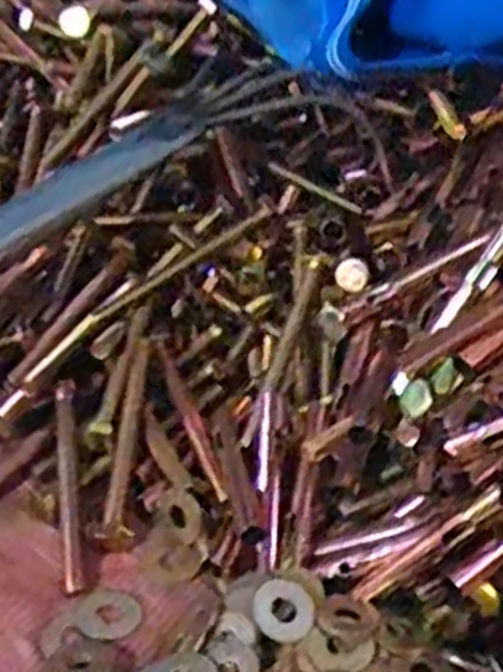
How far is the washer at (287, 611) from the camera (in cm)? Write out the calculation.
Opposite edges: (283, 577), (283, 644)
True span ≈ 2.5 cm
Span in the image = 644 - 577 = 67 px
Focal length ≈ 950 px
Depth = focal length × true span / span in the image = 950 × 2.5 / 67 = 35.4 cm
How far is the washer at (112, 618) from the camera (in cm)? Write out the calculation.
Opposite edges: (73, 615), (142, 615)
True span ≈ 2.7 cm
Span in the image = 142 - 73 = 69 px
Depth = focal length × true span / span in the image = 950 × 2.7 / 69 = 37.2 cm
